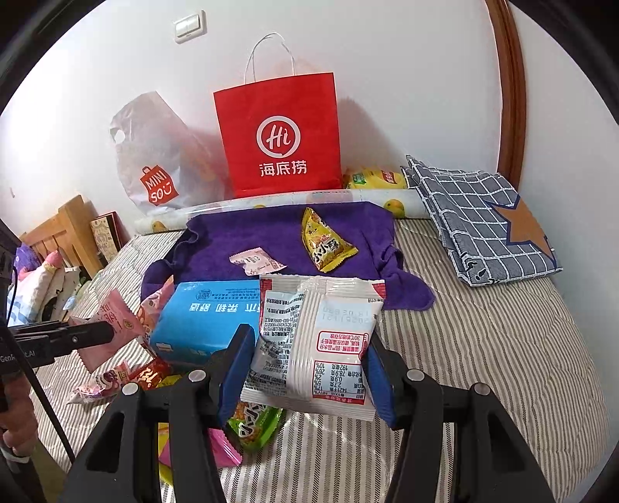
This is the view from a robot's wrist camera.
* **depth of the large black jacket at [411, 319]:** No large black jacket in this image.
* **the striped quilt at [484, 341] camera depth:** 8.0 in.
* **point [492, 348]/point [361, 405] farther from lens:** Point [492, 348].
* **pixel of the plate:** Not in frame.
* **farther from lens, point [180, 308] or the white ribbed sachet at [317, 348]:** Point [180, 308].
